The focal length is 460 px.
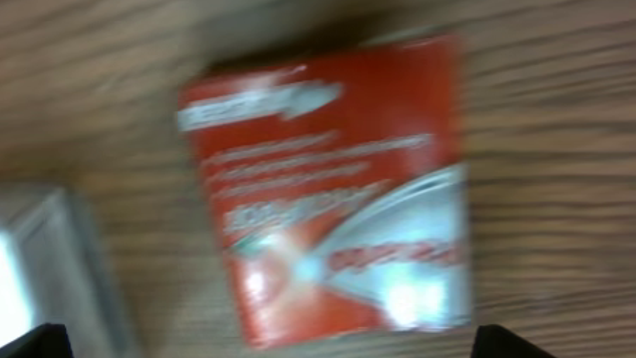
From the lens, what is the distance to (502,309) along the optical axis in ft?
0.59

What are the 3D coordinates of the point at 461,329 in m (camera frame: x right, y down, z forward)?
(0.055, 0.058, 0.183)

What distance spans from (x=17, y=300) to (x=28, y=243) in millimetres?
17

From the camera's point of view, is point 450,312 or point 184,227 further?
point 184,227

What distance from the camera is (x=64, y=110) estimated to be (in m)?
0.15

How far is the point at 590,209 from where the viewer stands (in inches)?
6.40

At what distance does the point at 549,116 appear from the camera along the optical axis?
150 mm

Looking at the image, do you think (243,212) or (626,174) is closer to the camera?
(243,212)

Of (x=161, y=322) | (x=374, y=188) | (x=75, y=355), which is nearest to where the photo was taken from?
(x=374, y=188)

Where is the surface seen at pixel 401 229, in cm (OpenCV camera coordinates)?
(2.3, 1.4, 13.0)

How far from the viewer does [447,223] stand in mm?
129

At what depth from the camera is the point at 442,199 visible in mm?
127

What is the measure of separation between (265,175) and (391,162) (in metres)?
0.03

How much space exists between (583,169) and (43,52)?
17.8 cm

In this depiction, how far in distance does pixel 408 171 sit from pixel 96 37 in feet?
0.34

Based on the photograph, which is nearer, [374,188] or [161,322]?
[374,188]

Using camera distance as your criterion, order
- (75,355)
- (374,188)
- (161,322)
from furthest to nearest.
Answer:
(161,322) > (75,355) > (374,188)

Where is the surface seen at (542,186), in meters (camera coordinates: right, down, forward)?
(0.073, 0.003, 0.159)

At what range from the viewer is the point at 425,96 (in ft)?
0.38

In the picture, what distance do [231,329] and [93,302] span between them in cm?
5.5

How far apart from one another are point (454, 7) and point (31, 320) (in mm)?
156

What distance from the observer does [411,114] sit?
118mm

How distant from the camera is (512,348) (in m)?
0.08
